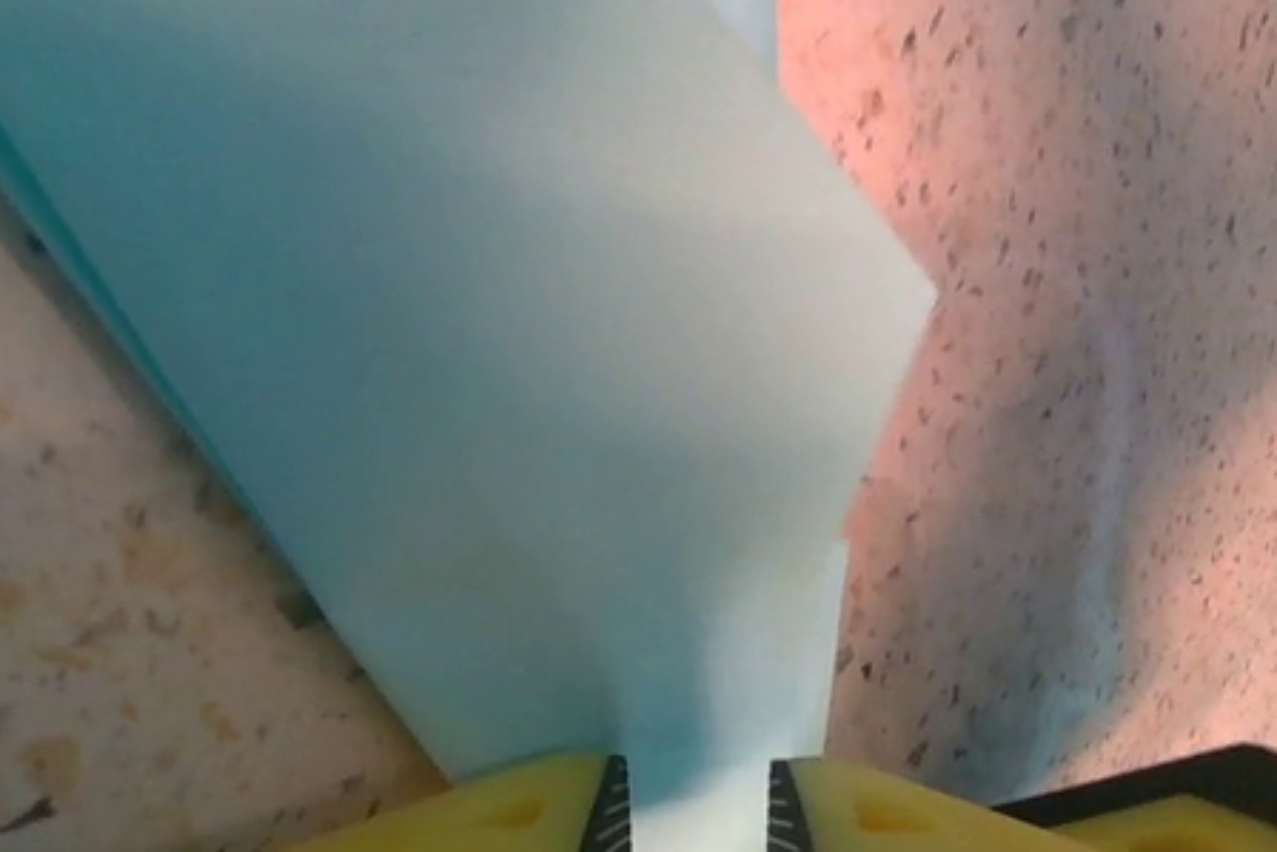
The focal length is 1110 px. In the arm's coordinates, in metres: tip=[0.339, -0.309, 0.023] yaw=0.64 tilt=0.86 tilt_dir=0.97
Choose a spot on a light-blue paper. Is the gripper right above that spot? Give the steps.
Light-blue paper: at (352, 32)
Spot straight below the gripper: (684, 799)
Offset right in the image ≈ -0.029 m
Offset up in the image ≈ 0.059 m
Image right, in the arm's axes = (cos(yaw), sin(yaw)) = (cos(0.64), sin(0.64)) = (0.802, 0.597)
Image up, in the arm's axes = (-sin(yaw), cos(yaw)) = (-0.597, 0.802)
Move = offset right × image right + offset up × image up = -0.029 × (0.802, 0.597) + 0.059 × (-0.597, 0.802) = (-0.058, 0.030) m
Goal = tip + move = (0.339, -0.309) + (-0.058, 0.030) = (0.281, -0.279) m
Length of the move = √((-0.058)² + 0.030²) = 0.065 m
Lined up (within 0.02 m)? 0.065 ≥ 0.02, so no
